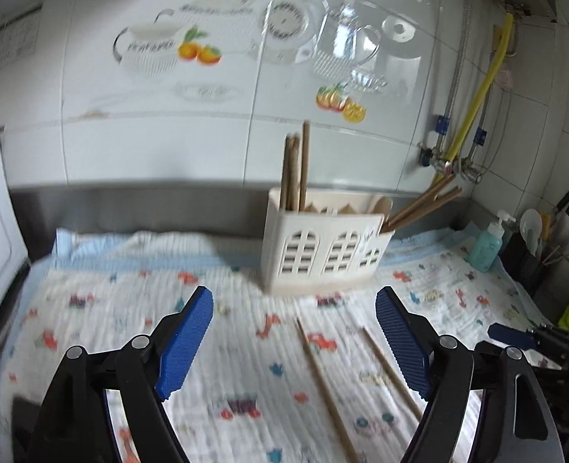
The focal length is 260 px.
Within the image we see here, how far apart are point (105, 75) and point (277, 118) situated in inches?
11.38

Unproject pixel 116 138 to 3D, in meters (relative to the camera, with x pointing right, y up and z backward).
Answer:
(-0.265, 0.142, -0.317)

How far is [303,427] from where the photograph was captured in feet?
0.678

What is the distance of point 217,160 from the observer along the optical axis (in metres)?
0.390

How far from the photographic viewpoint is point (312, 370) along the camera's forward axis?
26.9 centimetres

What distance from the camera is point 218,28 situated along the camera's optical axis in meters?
0.271

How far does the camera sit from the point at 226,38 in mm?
284

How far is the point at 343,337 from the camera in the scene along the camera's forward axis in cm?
31.7

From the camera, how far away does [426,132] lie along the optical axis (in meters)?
0.458

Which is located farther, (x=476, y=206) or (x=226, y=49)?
(x=476, y=206)

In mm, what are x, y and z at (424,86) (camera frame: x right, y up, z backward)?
(281, 290, -396)

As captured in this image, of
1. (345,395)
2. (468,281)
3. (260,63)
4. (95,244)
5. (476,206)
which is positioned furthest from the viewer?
(476,206)

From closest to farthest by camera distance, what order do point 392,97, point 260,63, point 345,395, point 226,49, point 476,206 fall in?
point 345,395
point 226,49
point 260,63
point 392,97
point 476,206

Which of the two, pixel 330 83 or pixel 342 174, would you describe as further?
pixel 342 174

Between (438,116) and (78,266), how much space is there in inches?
29.70

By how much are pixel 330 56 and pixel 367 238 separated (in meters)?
0.294

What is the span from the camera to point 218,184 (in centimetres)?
39.3

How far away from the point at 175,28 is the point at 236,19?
90mm

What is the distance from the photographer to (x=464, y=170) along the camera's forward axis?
493 mm

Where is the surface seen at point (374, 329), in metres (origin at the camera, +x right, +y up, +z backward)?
(0.128, -0.142, -0.332)

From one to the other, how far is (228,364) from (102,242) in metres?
0.289

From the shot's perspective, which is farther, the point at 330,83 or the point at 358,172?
the point at 358,172

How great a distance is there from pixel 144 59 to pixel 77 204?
259mm
